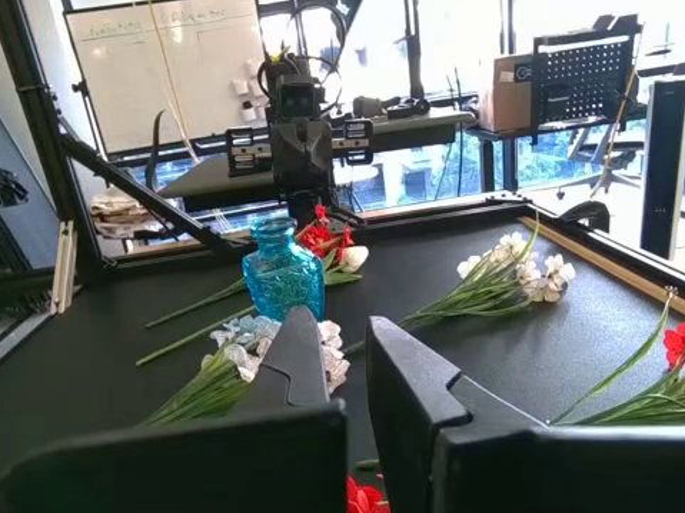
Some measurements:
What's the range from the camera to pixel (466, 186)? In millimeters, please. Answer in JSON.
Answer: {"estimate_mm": 2943}
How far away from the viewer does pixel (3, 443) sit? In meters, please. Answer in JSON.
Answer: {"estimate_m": 0.380}
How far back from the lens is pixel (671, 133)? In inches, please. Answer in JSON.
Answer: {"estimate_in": 84.6}
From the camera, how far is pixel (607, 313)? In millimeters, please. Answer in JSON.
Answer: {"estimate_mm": 463}
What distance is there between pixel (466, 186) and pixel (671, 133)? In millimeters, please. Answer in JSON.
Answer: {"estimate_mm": 1076}
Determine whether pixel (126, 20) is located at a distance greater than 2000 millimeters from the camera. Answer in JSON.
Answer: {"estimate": true}
